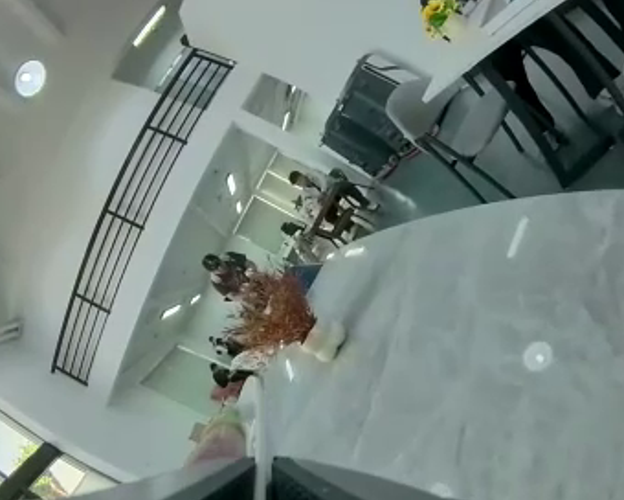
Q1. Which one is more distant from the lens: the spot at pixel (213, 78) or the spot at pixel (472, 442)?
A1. the spot at pixel (213, 78)

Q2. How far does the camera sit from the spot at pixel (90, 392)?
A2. roughly 11.5 feet

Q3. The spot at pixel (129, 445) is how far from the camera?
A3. roughly 9.9 feet

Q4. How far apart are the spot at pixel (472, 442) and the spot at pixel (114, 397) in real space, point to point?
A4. roughly 18.6 feet

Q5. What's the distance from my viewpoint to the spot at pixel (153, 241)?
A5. roughly 12.7 feet

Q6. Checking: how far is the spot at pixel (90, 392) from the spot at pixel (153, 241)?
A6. roughly 9.7 feet

